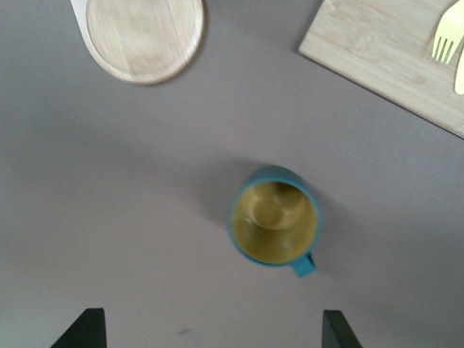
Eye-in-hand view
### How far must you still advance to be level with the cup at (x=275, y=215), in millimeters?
261mm

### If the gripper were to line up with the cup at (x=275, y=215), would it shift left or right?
right

